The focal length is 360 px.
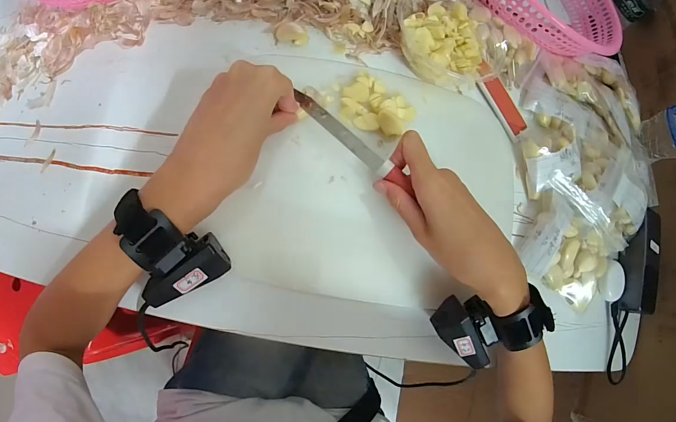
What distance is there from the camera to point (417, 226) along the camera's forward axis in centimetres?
26.4

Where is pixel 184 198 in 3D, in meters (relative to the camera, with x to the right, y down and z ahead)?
(-0.094, -0.009, 0.208)

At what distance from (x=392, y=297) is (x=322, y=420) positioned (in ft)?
0.616

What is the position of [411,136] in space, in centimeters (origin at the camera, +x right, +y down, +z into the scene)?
(5.6, -5.6, 26.4)

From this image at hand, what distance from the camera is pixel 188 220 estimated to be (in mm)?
215

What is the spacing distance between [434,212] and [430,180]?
2.2 cm

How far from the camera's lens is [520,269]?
250mm

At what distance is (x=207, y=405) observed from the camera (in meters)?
0.356

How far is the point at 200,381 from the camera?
379mm

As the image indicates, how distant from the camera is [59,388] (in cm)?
18.1

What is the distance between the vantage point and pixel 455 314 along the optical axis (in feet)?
0.890

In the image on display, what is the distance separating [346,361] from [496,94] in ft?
1.253

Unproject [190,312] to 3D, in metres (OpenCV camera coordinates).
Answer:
(-0.119, 0.082, 0.267)

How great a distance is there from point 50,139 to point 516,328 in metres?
0.449

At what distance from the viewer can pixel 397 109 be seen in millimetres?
317

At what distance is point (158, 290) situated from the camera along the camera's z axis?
238 millimetres

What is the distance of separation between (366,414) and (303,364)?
0.354 feet
